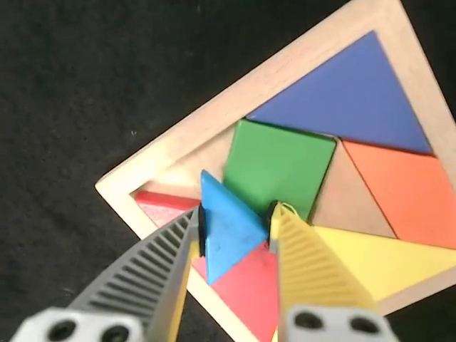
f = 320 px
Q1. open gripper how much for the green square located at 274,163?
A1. Approx. 36mm.

